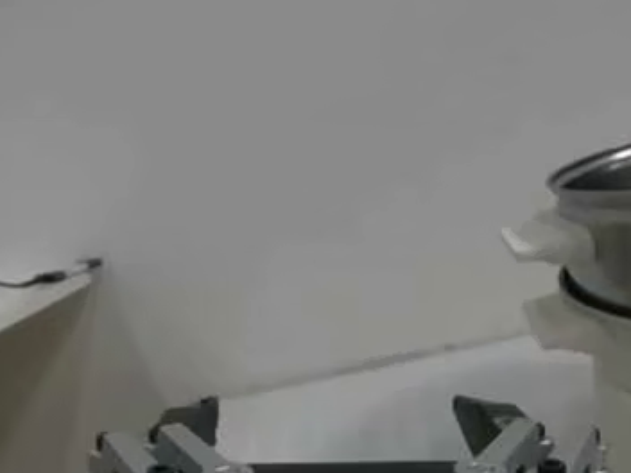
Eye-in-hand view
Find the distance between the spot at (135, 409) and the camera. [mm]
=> 773 mm
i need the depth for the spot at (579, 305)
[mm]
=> 366 mm
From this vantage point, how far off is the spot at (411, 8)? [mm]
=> 682 mm
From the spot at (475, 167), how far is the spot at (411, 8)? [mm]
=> 194 mm
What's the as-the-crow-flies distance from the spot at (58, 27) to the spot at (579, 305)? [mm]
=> 641 mm
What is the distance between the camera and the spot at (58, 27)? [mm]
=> 700 mm
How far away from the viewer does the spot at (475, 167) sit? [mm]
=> 706 mm
